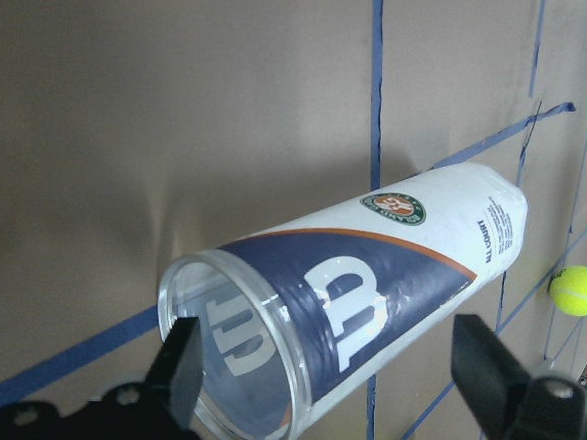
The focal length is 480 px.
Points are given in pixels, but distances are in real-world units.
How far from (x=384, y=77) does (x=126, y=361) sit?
192 mm

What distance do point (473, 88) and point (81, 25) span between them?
0.929 ft

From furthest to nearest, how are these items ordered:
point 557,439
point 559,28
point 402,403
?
1. point 559,28
2. point 402,403
3. point 557,439

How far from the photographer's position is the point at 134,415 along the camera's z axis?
0.095m

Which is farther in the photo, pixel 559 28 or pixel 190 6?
pixel 559 28

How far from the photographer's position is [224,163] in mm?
198

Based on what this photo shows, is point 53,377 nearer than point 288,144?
Yes

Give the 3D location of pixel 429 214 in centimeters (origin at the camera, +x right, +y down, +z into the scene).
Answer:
(6.2, -0.3, 21.7)

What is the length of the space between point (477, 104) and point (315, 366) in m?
0.279

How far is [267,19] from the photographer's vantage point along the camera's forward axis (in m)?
0.195

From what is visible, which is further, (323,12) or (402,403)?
(402,403)

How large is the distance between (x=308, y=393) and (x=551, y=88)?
1.462 feet

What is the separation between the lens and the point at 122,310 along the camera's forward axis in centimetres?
18.0

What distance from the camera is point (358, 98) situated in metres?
0.250

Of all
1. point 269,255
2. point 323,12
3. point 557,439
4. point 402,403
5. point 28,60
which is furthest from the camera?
point 402,403

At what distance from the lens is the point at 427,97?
301 millimetres

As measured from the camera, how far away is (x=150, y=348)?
194 mm

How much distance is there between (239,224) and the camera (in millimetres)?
213

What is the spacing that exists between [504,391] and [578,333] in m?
0.981

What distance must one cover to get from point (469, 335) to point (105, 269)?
122 mm

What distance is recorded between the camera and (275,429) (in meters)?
0.162

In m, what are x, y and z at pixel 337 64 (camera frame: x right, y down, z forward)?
(0.021, -0.076, 0.232)

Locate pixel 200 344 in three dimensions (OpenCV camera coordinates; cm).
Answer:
(-2.8, 3.7, 14.3)
